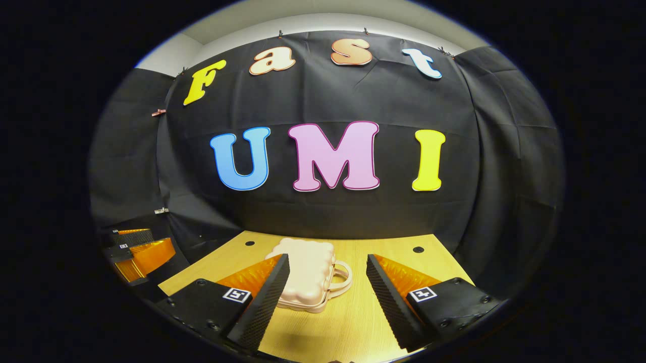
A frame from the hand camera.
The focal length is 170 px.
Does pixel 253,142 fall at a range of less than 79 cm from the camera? Yep
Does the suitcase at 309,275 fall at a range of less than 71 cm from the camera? Yep
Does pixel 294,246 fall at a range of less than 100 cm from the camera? Yep
